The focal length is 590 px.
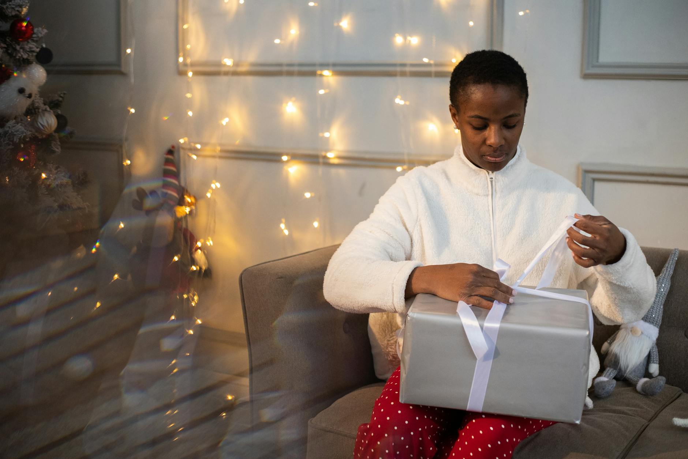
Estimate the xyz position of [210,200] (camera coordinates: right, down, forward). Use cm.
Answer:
(-52, -11, 232)

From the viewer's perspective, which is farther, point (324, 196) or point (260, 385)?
point (324, 196)

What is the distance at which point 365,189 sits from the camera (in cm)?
202

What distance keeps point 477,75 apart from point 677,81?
81 centimetres

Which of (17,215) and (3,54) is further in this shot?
(17,215)

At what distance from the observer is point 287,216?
2.18 metres

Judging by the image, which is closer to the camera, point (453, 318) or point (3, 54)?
point (453, 318)

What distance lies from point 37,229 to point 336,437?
168 cm

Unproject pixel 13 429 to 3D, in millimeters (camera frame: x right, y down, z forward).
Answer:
(-908, 550, 1622)

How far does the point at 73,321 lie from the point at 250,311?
1222 mm

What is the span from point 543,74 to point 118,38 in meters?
1.67

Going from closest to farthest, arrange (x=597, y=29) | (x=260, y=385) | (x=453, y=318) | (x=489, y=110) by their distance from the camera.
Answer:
(x=453, y=318) < (x=489, y=110) < (x=260, y=385) < (x=597, y=29)

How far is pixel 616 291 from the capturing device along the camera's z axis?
3.52ft

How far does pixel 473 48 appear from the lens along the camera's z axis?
178 cm

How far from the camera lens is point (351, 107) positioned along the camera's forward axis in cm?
200

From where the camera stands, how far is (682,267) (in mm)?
1346

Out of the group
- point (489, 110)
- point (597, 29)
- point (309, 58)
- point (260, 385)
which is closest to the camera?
point (489, 110)

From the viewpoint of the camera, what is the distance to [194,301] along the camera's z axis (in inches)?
91.7

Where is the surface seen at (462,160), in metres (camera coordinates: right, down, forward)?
(0.25, -0.15, 1.25)

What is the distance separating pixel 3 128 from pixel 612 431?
196cm

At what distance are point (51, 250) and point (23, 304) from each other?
25 cm

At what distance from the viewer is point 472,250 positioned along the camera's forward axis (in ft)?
3.90

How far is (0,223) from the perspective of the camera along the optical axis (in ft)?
7.70
